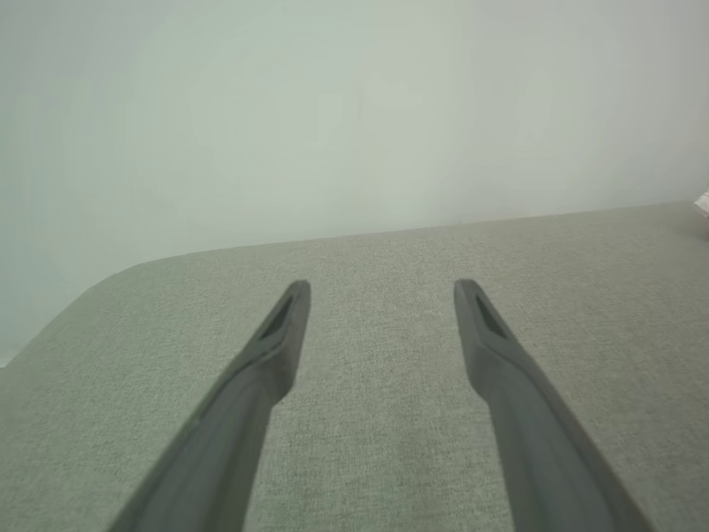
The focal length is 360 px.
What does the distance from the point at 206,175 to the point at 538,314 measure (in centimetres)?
49.8

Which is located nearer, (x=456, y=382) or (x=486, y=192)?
(x=456, y=382)

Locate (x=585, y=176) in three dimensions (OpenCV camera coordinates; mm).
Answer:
(374, -147, 562)

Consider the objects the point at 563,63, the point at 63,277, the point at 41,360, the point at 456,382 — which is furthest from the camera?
the point at 63,277

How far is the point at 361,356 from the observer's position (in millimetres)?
247

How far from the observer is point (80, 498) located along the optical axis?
0.192 metres

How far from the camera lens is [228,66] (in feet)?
1.615

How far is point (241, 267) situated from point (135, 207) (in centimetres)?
30.8

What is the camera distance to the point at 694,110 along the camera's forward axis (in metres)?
0.511

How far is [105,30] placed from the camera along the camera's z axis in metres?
0.474

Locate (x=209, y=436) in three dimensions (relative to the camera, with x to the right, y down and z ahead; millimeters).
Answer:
(-26, 31, 64)

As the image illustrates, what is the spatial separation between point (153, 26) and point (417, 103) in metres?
0.356

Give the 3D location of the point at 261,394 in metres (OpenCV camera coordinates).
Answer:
(-0.021, 0.028, 0.079)

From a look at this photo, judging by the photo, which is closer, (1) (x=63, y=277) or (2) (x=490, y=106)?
(2) (x=490, y=106)

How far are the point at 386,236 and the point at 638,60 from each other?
0.453m

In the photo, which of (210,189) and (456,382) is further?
(210,189)

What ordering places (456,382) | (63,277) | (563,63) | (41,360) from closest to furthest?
1. (456,382)
2. (41,360)
3. (563,63)
4. (63,277)

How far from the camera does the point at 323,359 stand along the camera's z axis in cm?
25.0

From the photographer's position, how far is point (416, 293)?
0.300 m

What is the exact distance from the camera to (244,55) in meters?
0.487

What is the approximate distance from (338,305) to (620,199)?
55.9cm

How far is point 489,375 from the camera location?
3.33 inches

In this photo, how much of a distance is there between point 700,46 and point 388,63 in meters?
0.450
